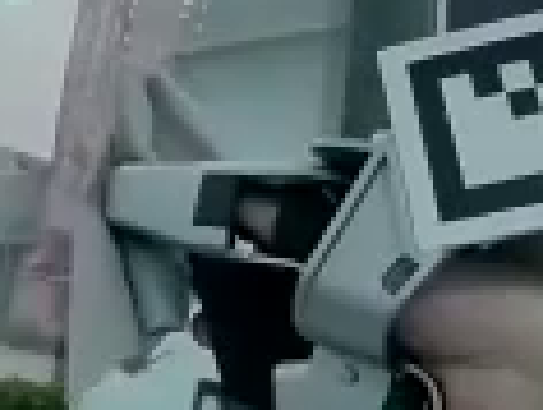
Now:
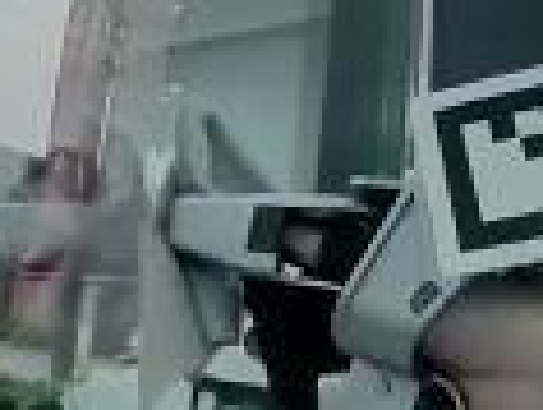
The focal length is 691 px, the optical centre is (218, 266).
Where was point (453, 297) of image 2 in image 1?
moved
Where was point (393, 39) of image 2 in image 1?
hidden
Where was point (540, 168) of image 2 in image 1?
moved
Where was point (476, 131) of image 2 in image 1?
moved
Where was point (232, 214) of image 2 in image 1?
moved
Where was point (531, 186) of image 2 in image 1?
moved
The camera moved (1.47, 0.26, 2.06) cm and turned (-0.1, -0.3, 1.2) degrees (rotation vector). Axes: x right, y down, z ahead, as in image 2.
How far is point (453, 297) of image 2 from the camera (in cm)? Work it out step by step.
In image 1: it moved, so can't triangulate
Estimated depth ≈ 22.5 cm
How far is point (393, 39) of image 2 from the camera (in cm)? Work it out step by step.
In image 1: hidden, so can't triangulate
Estimated depth ≈ 67.1 cm
